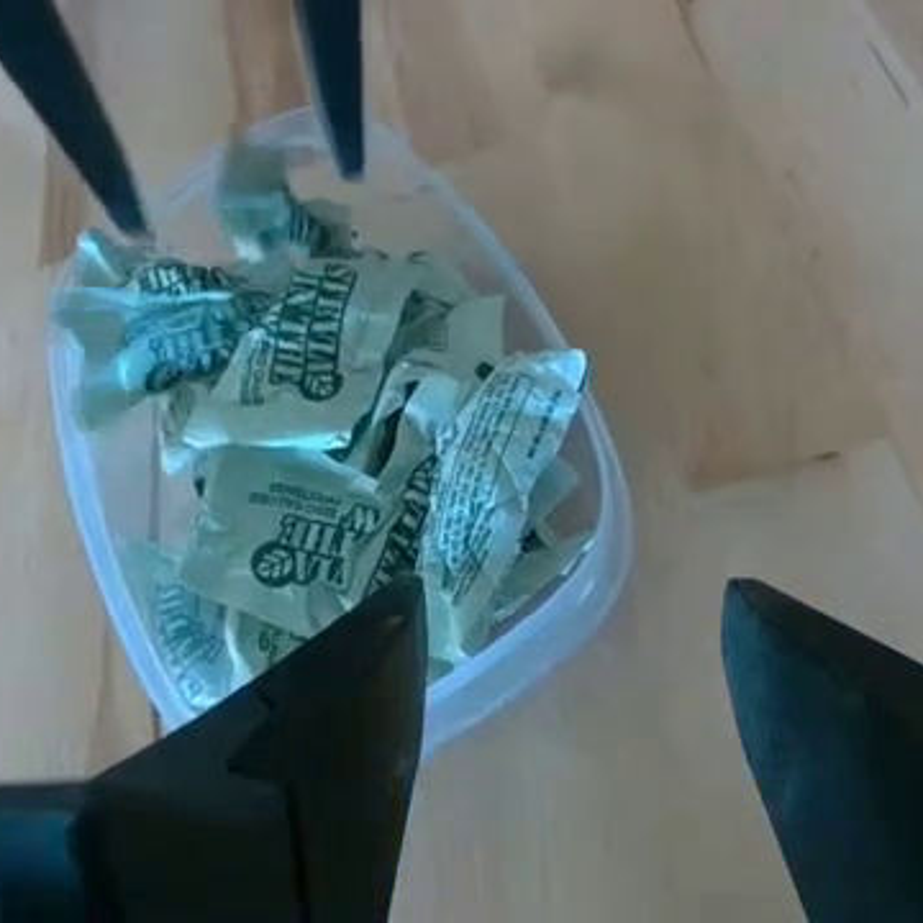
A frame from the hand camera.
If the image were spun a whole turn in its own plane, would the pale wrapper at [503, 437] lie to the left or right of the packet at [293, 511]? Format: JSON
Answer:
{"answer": "right"}
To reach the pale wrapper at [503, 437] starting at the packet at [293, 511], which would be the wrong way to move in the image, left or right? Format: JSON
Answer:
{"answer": "left"}
